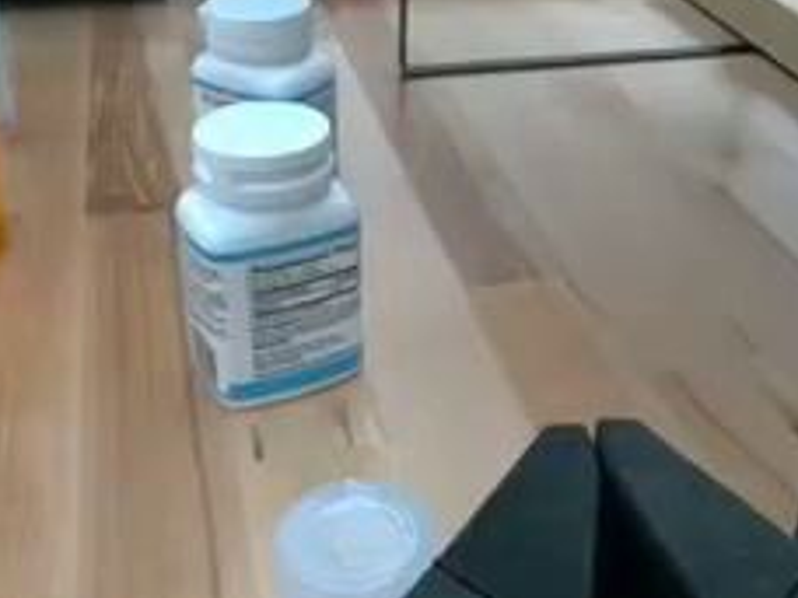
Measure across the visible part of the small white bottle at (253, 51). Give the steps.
Physical span ≈ 4.5 cm
Edge pixels: (206, 48), (328, 57)
Span in the image = √((328 − 206)² + (57 − 48)²) = 122 px
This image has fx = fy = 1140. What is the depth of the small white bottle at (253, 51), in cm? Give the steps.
Distance = focal length × physical span ÷ span in the image = 1140 × 4.5 ÷ 122 = 42.0 cm
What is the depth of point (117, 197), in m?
0.460
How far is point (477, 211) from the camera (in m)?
0.460
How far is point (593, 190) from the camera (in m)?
0.480
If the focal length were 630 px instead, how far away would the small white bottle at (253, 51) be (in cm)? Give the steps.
Distance = focal length × physical span ÷ span in the image = 630 × 4.5 ÷ 122 = 23.2 cm
